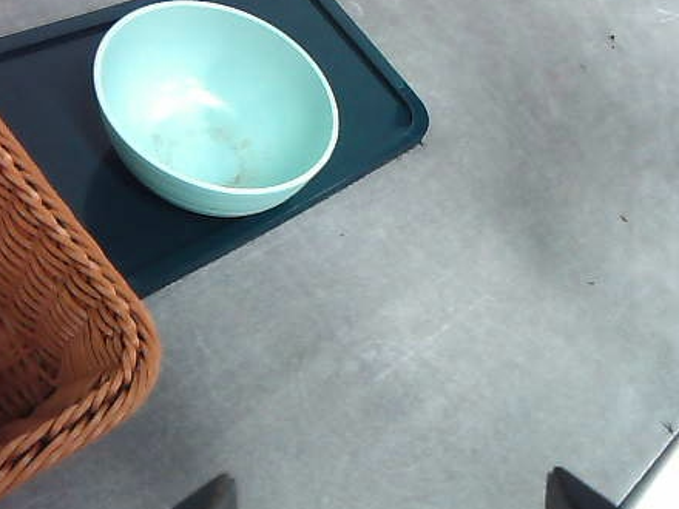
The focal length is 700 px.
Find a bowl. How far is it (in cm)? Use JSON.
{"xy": [219, 113], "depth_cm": 41.6}
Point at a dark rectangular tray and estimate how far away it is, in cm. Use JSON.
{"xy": [34, 74], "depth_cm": 38.4}
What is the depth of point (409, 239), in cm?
43.8
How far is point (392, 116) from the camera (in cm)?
47.5
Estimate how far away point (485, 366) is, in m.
0.419
